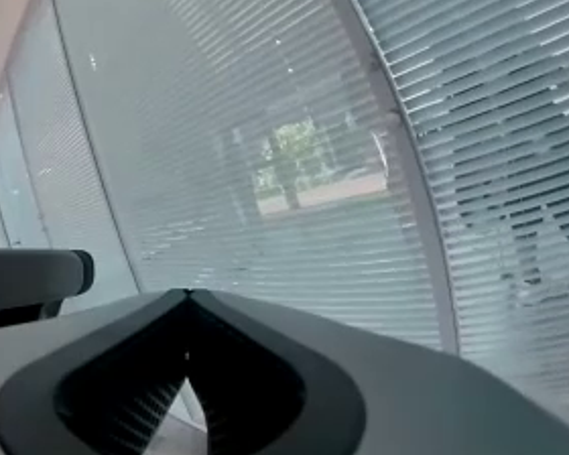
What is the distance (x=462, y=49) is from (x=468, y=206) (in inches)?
10.08

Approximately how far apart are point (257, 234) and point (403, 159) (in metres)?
0.40

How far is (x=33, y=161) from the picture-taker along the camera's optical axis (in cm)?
143.2

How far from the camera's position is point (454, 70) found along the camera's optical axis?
45.4cm

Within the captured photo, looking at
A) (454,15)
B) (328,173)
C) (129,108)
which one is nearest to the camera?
(454,15)

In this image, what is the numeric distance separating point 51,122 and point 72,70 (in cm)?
37.9

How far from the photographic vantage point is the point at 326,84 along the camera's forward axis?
1.872 ft

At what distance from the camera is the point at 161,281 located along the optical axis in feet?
3.52

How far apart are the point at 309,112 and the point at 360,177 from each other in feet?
0.54

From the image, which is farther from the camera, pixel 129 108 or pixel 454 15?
pixel 129 108

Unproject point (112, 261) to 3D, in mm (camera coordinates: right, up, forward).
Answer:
(-730, -177, 1229)

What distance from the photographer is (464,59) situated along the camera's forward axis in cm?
44.1

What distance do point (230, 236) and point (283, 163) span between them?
0.877 ft

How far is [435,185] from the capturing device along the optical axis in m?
0.54

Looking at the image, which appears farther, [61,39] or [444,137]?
[61,39]

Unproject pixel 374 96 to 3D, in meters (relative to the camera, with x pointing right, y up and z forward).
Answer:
(0.171, 0.225, 0.530)

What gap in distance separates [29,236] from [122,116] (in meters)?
1.78

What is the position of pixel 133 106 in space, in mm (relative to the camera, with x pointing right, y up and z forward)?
(-473, 374, 840)

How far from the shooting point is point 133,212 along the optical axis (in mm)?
1027

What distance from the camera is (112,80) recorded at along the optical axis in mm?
846

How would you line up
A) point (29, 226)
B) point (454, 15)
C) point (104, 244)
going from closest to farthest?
1. point (454, 15)
2. point (104, 244)
3. point (29, 226)

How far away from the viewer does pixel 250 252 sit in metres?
0.82

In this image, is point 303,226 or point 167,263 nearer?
point 303,226
